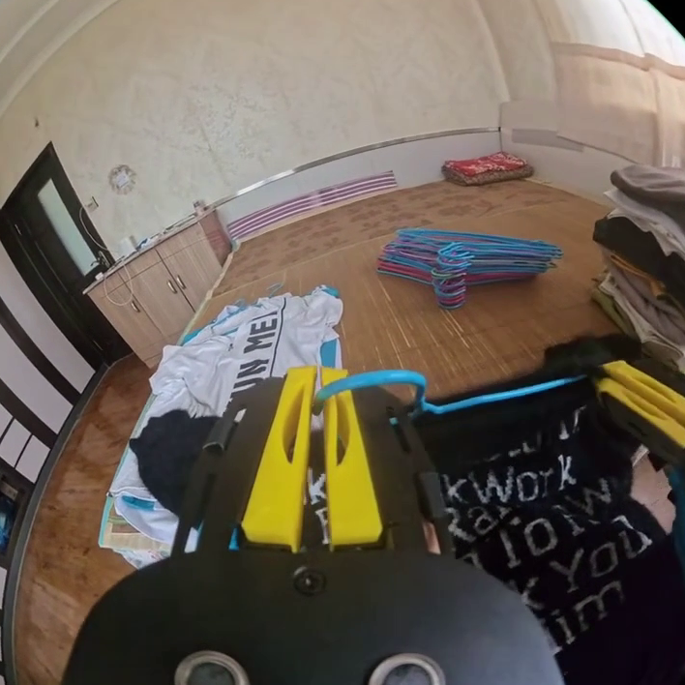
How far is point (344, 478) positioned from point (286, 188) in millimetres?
2064

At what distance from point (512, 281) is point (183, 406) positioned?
0.89 m

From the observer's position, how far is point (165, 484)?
0.38 meters

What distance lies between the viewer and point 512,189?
1318 mm

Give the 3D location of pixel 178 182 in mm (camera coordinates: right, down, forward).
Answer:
(-1157, -1193, 1577)

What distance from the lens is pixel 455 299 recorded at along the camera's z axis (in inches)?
23.14

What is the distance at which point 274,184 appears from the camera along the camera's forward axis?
1.72 m

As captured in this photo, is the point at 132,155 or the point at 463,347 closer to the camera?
the point at 463,347

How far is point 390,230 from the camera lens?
1.15 metres

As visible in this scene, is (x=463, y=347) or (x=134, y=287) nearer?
(x=463, y=347)

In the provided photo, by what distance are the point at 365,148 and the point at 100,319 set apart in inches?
112.69

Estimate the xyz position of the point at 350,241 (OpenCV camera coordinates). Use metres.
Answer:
(0.040, -0.448, 1.172)

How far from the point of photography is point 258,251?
152.7 cm

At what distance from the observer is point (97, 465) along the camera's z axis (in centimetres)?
129.6

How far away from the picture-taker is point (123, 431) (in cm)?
149.1

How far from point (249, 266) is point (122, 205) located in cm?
142.3

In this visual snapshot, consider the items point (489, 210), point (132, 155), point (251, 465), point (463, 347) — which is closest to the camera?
point (251, 465)

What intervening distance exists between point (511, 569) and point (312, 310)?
0.66 metres

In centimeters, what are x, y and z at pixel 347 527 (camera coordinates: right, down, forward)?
(0.2, 4.6, 5.9)

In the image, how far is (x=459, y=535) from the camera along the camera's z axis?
0.24 m

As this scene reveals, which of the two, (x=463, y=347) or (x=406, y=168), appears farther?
(x=406, y=168)

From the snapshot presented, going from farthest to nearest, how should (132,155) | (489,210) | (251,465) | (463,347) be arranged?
(132,155), (489,210), (463,347), (251,465)

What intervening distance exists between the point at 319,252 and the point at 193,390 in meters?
0.81
